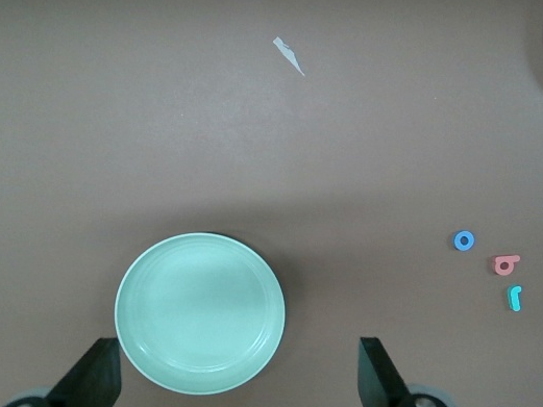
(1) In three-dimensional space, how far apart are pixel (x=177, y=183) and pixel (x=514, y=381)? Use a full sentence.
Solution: From pixel (x=177, y=183) to pixel (x=514, y=381) it is 0.503 m.
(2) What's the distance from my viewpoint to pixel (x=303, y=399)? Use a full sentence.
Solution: The distance from the camera to pixel (x=303, y=399) comes out to 0.521 m.
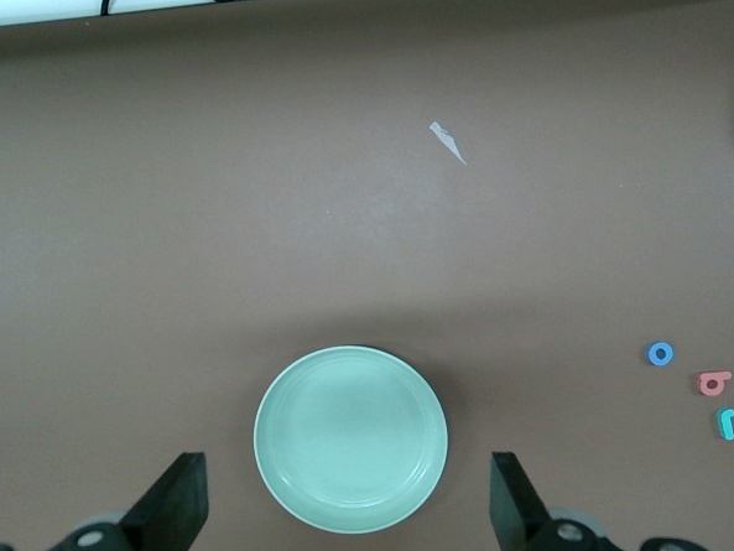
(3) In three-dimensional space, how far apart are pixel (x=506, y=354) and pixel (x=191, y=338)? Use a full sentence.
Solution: From pixel (x=506, y=354) to pixel (x=191, y=338) it is 0.336 m.
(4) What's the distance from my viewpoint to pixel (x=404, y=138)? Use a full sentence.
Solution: The distance from the camera to pixel (x=404, y=138) comes out to 0.494 m.
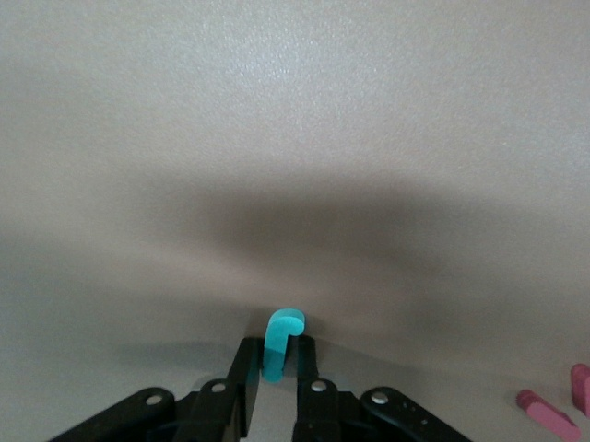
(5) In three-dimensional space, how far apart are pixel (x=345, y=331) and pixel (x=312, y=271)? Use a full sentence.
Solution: From pixel (x=345, y=331) to pixel (x=312, y=271) it is 0.031 m.
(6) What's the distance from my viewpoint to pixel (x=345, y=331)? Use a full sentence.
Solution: The distance from the camera to pixel (x=345, y=331) comes out to 0.152 m.
